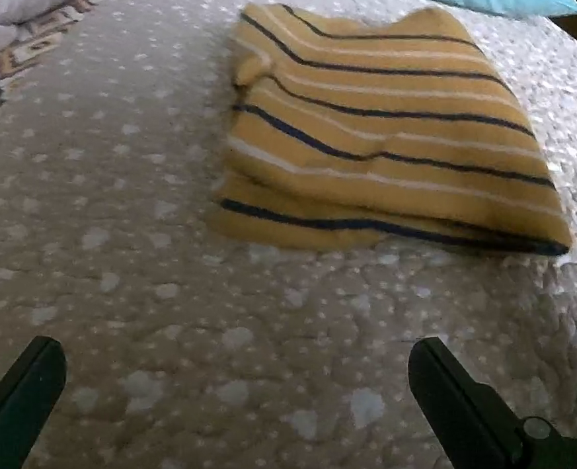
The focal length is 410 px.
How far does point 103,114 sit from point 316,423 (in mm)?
288

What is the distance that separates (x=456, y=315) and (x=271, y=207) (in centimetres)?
11.1

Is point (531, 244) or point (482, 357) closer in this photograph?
point (482, 357)

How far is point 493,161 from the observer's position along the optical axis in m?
0.217

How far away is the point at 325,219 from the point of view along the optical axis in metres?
0.211

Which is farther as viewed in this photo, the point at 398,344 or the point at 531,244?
the point at 531,244

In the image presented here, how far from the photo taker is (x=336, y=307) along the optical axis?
19.3cm

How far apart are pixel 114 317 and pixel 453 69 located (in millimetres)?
266

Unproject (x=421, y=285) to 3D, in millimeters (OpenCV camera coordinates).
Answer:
(69, 26, 204)

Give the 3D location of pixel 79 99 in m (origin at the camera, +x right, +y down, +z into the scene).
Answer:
(-0.187, -0.123, 0.320)

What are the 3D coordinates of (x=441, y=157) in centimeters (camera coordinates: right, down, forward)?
(8.7, -4.2, 21.6)

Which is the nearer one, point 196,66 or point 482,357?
point 482,357

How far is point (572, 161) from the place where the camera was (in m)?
0.295

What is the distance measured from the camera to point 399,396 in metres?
0.165

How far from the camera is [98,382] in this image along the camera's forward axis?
155 mm

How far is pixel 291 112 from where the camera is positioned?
211 millimetres

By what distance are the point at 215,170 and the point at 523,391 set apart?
22.5 cm

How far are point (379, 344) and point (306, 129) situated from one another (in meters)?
0.114

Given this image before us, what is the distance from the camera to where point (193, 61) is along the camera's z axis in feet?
1.228

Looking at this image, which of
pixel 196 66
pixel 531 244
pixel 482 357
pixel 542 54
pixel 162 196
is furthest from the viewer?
pixel 542 54

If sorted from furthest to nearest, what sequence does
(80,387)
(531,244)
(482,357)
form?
(531,244), (482,357), (80,387)

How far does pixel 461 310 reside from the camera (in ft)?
0.638

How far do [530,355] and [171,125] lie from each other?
28.6cm
